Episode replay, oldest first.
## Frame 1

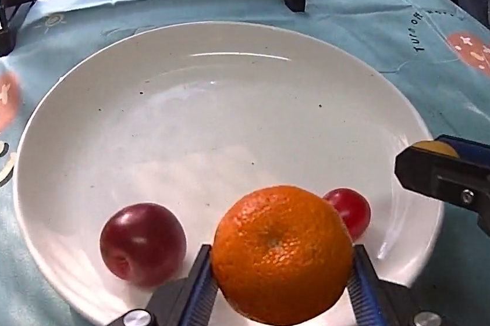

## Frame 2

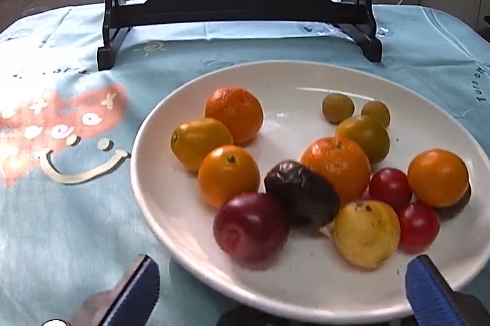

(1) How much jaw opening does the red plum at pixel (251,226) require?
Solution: About 39mm.
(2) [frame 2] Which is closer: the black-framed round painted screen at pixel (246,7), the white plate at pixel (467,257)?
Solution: The white plate is closest.
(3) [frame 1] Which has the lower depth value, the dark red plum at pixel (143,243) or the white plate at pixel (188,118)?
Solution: The dark red plum is nearer.
